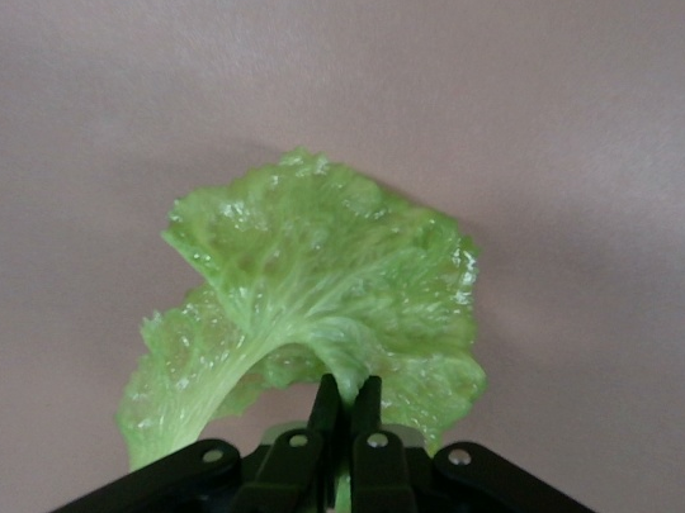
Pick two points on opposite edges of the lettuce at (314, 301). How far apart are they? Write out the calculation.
True size ~ 10.9 cm
Edges: (165, 311), (471, 292)
Size in pixels = sqrt((471 - 165)**2 + (311 - 292)**2) = 307 px
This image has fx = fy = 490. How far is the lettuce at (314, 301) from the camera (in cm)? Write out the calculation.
Distance from the camera = focal length * true size / size in pixels = 490 * 10.9 / 307 = 17.4 cm
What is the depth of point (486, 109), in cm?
21.2
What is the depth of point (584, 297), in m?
0.23
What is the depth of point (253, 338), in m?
0.16
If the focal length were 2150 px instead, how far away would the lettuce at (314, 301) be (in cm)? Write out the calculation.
Distance from the camera = focal length * true size / size in pixels = 2150 * 10.9 / 307 = 76.3 cm
